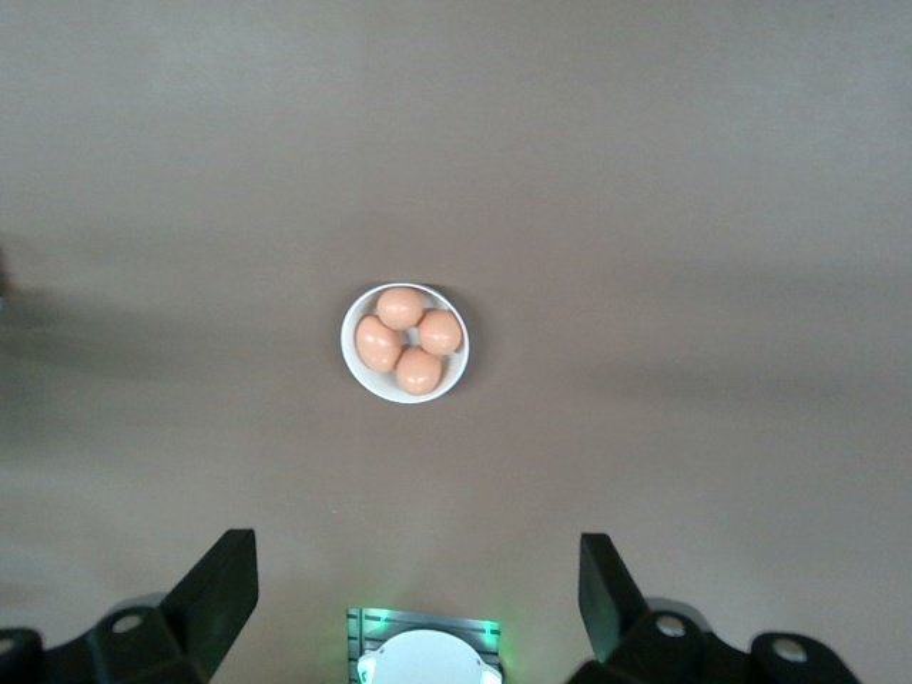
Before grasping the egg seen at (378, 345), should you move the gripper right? no
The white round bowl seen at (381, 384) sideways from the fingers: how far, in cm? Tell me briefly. I'd say 6.2 cm to the left.
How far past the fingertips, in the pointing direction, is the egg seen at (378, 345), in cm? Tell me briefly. The egg seen at (378, 345) is 35.8 cm ahead.
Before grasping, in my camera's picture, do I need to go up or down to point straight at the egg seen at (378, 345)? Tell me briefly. Up, toward the egg seen at (378, 345).
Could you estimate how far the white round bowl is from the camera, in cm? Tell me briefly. I'd say 53.8 cm.
